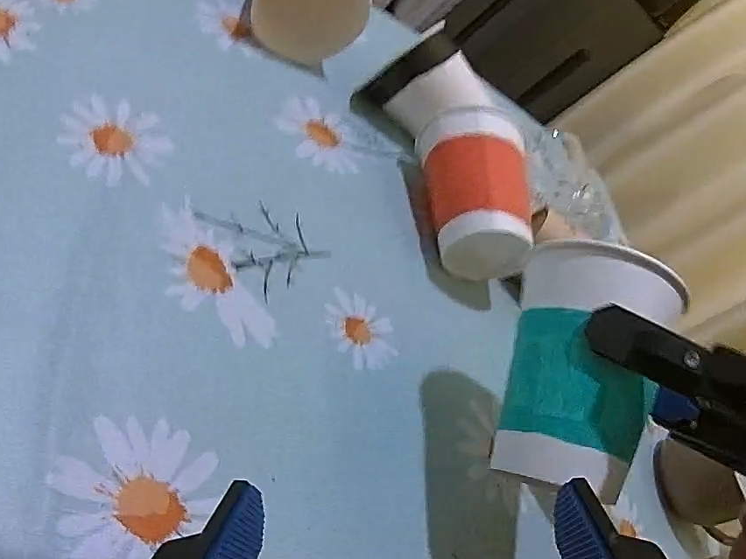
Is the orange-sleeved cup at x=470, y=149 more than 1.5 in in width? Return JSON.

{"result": true}

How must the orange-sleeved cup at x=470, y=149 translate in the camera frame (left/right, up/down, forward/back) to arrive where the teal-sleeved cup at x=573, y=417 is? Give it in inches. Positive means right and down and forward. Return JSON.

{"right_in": 0.9, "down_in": 5.6, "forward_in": -4.7}

